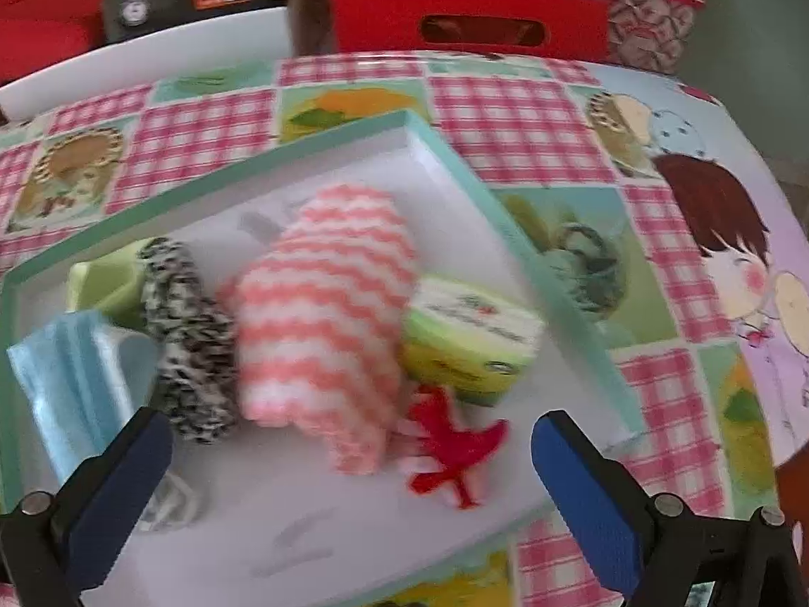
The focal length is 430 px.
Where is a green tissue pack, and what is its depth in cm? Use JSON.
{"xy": [471, 344], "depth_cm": 14.3}
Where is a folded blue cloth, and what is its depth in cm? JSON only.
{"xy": [72, 388], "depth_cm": 16.0}
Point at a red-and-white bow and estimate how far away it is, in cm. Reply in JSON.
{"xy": [446, 449], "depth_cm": 16.0}
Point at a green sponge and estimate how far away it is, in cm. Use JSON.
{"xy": [104, 280], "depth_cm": 18.9}
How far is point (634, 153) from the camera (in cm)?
27.6
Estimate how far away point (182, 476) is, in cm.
18.1
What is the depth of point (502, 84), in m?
0.320
